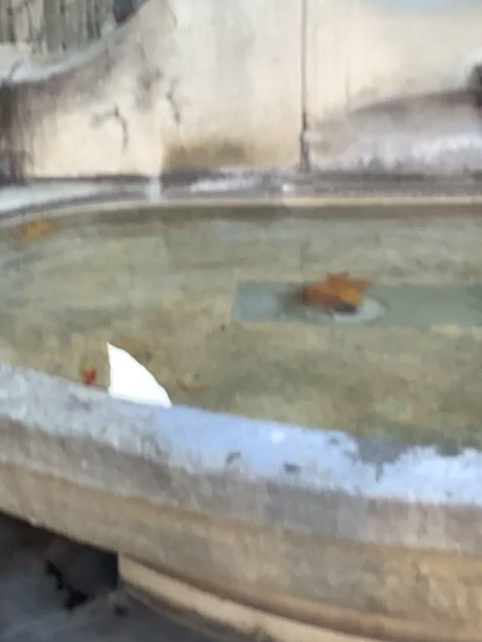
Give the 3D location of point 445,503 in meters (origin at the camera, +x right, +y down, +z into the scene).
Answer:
(0.27, 0.24, 1.65)

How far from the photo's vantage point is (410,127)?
2.94 metres

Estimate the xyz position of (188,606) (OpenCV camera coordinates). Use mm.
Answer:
(-116, 598, 2635)

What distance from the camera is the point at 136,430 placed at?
5.84ft

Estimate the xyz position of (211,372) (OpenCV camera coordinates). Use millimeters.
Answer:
(-73, 121, 2888)

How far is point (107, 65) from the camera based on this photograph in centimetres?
288

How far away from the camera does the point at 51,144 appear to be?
293 centimetres

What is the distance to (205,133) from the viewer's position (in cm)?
292

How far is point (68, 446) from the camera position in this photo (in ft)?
6.04

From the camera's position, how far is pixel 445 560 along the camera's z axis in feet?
5.67

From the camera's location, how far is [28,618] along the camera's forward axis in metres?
2.64

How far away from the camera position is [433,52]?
9.61 feet
